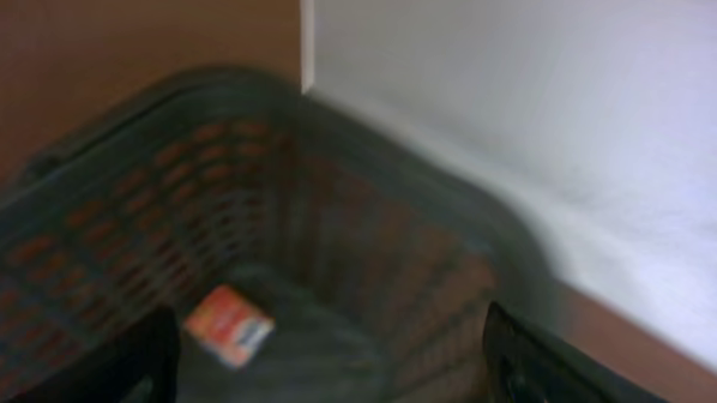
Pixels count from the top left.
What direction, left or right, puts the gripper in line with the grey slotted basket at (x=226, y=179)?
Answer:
left
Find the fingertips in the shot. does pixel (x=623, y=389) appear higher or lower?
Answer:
lower
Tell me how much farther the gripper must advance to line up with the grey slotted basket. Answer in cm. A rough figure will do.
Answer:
approximately 26 centimetres
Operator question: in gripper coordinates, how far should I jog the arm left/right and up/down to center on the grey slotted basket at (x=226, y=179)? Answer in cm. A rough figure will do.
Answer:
10 centimetres left; 8 centimetres down
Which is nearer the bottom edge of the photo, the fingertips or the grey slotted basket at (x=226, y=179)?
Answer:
the fingertips
